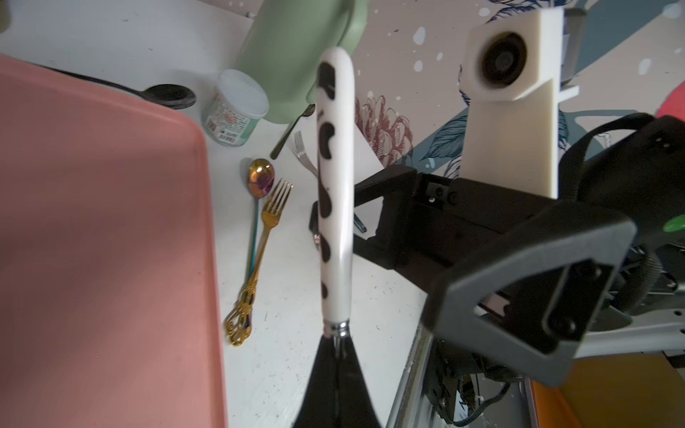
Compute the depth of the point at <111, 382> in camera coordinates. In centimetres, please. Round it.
Approx. 17 centimetres.
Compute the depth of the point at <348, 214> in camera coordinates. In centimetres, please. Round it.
Approx. 8 centimetres.
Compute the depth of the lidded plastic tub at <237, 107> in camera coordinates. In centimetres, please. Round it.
Approx. 30 centimetres.
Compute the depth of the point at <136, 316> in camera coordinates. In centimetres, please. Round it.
Approx. 20 centimetres.
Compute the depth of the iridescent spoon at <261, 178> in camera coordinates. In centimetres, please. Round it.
Approx. 34 centimetres.
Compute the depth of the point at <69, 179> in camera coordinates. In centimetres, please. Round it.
Approx. 21 centimetres.
